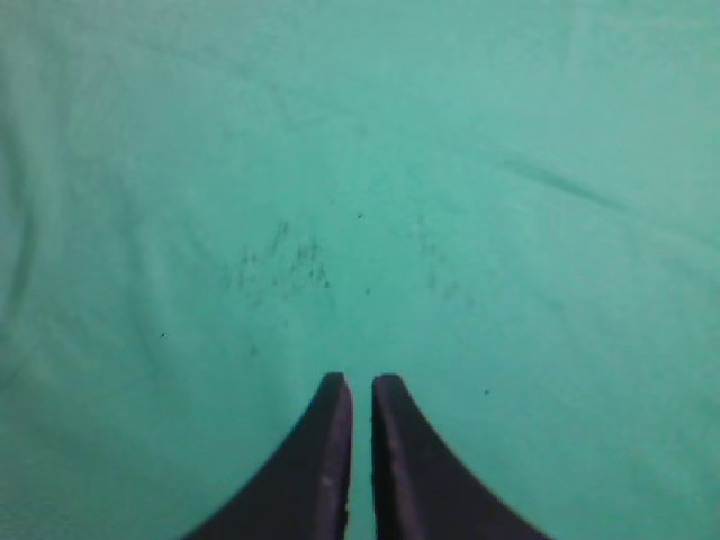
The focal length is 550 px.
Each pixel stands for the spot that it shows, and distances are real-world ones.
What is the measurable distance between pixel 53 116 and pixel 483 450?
0.993ft

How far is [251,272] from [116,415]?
0.317ft

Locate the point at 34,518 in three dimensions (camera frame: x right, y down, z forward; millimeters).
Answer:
(-155, 126, 262)

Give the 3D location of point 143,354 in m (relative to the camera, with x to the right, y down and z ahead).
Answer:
(-0.113, 0.054, 0.286)

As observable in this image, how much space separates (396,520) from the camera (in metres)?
0.089

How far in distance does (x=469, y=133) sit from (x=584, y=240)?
9.1 cm

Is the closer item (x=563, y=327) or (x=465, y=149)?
(x=563, y=327)

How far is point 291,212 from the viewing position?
1.026 ft

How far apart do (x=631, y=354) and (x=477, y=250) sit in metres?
0.097

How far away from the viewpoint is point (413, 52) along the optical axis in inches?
13.67

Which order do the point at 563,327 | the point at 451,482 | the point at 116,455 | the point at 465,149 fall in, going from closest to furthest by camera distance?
the point at 451,482, the point at 116,455, the point at 563,327, the point at 465,149

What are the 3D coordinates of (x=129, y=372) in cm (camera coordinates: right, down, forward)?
(-11.9, 6.3, 28.4)

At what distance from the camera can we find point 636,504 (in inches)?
10.80

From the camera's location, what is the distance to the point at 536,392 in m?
0.288

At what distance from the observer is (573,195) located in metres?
0.322

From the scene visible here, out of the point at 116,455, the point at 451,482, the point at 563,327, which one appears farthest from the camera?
the point at 563,327

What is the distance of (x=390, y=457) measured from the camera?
0.322ft

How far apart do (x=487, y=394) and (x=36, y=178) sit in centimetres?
27.4

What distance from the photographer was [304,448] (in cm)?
8.4

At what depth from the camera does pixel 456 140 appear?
330 millimetres

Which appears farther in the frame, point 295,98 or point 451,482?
point 295,98

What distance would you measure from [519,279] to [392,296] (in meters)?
0.071

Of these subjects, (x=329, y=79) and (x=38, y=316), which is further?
(x=329, y=79)
